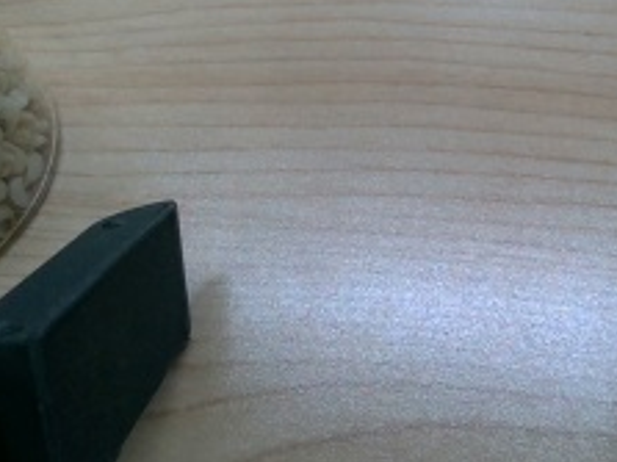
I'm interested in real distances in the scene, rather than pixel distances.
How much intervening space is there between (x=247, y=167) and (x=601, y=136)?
0.226 feet

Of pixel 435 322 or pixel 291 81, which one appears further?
pixel 291 81

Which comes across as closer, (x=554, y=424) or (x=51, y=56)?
(x=554, y=424)

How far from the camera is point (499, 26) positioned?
12.4 centimetres

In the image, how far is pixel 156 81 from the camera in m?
0.128

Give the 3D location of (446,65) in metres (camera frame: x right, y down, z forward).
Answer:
(0.029, -0.035, 0.121)

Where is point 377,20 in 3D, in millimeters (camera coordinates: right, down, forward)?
(15, -46, 129)

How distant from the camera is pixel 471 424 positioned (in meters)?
0.092

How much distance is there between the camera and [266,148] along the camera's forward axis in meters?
0.118

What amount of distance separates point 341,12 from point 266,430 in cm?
8.7

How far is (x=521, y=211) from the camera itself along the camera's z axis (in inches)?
4.16

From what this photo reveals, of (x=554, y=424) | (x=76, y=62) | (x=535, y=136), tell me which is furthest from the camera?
(x=76, y=62)

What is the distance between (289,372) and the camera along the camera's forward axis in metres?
0.099

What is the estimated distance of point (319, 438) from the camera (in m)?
0.094

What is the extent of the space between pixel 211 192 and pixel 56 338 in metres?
0.055

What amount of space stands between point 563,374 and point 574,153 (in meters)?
0.042

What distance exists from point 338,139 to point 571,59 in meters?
0.052

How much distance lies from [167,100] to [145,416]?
61mm

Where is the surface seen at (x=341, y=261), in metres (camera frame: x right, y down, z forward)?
(0.006, 0.005, 0.106)

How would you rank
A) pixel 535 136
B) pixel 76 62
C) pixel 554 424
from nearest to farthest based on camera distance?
pixel 554 424 < pixel 535 136 < pixel 76 62

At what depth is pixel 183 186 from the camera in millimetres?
117

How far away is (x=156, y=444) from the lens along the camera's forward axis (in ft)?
0.320
